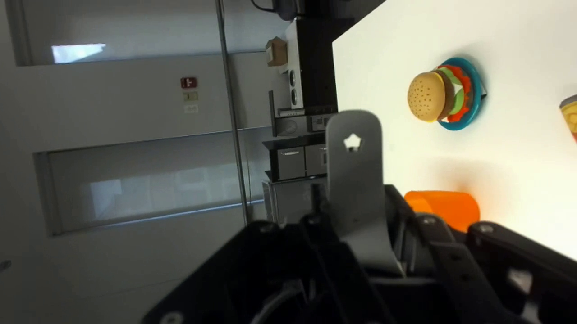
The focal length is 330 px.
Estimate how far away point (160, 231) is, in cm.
317.5
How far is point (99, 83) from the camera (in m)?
2.895
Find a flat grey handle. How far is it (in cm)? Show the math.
Pixel: (355, 180)
Opposite edges: (344, 111), (370, 268)
Size in pixels = sqrt((370 - 344)^2 + (268 - 111)^2) = 159 px
True size: about 6.8 cm
Distance = focal length * true size / size in pixels = 330 * 6.8 / 159 = 14.1 cm
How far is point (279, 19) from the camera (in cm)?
315.2
